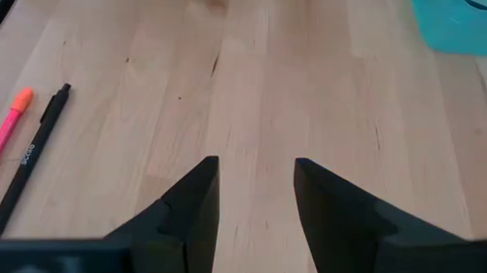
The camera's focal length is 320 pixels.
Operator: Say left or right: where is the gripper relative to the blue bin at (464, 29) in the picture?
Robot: left
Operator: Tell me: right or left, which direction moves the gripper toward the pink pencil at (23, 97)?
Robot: left
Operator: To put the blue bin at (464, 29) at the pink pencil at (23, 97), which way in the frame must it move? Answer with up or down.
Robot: down
